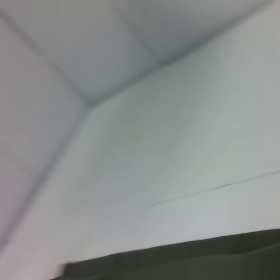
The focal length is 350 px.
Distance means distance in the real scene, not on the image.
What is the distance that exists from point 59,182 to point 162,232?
61.8 centimetres

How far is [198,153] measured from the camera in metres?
0.635

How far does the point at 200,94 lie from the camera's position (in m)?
0.819

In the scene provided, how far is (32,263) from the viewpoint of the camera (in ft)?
2.716

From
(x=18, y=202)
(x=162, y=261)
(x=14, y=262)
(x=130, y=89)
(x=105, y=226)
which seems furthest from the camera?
(x=130, y=89)

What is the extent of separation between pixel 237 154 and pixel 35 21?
888 millimetres

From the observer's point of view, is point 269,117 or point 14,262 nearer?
point 269,117

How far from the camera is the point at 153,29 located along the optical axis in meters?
1.042

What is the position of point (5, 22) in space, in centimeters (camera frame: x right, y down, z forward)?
(-42.7, -37.3, 115.9)

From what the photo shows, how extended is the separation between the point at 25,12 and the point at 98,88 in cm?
34.0

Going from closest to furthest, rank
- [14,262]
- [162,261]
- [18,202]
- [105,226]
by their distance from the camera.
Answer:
[162,261] < [105,226] < [14,262] < [18,202]

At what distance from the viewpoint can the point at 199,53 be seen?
3.363ft

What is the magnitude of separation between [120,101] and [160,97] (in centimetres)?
29.0

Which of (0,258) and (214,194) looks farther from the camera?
(0,258)

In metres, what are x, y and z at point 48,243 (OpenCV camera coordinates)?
(-0.214, 0.242, 0.842)

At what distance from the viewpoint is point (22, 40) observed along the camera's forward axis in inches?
46.97

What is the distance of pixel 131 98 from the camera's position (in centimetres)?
117.5

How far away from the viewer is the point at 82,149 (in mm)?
1173

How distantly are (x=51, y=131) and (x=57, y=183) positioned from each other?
19.2 cm

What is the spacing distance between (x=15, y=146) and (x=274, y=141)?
0.822m

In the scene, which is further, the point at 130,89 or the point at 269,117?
the point at 130,89

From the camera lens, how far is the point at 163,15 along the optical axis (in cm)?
100.0

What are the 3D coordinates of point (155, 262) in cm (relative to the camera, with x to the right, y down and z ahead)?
(2.2, 17.7, 50.9)
